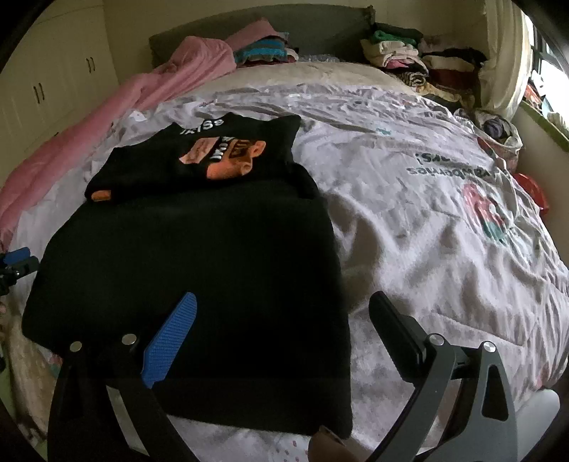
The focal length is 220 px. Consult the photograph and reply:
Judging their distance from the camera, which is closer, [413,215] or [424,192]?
[413,215]

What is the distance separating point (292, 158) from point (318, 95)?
1.221 feet

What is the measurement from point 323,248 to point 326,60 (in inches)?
71.70

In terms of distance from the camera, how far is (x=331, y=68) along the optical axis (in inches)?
38.88

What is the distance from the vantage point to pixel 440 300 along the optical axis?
134 mm

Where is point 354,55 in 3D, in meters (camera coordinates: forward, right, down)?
(1.351, 0.618, -1.547)

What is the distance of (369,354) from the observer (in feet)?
0.416

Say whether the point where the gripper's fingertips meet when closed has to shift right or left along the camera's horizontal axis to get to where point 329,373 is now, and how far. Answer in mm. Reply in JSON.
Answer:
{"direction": "right", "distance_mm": 28}

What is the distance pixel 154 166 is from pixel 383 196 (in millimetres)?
330

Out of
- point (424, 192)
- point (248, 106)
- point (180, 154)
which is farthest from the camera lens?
point (248, 106)

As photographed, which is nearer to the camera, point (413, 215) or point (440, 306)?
point (440, 306)

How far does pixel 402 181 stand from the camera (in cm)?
24.0

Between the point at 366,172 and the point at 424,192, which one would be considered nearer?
the point at 424,192

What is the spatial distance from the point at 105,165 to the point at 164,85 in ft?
2.429

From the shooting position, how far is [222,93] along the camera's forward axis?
23.50 inches

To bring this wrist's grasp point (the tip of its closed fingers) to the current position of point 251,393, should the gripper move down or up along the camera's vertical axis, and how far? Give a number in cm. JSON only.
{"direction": "down", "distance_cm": 6.6}

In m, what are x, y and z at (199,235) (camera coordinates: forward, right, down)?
(0.188, -0.075, 0.002)

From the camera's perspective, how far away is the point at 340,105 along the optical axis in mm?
441

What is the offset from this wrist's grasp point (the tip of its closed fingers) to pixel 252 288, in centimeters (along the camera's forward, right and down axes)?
(2.6, -2.3, 0.4)

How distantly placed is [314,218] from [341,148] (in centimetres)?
18.1

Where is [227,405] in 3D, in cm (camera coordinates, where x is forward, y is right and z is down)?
(10.4, -3.6, 11.0)

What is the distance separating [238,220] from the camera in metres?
0.193

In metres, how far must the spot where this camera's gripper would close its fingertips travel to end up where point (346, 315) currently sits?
0.046

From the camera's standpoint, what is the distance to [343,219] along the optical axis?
189 millimetres

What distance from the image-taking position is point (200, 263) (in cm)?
17.0

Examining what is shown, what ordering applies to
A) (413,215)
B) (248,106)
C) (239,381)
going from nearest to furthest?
(239,381), (413,215), (248,106)

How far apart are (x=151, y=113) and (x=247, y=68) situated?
0.922 m
